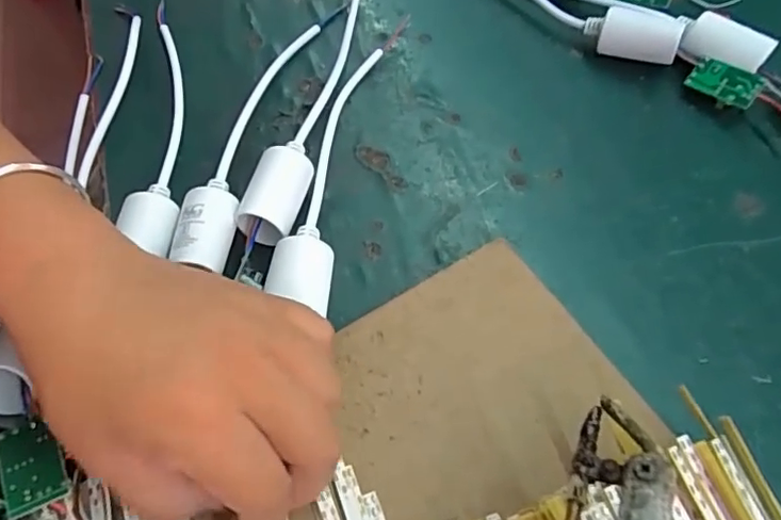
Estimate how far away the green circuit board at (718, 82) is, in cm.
34.0
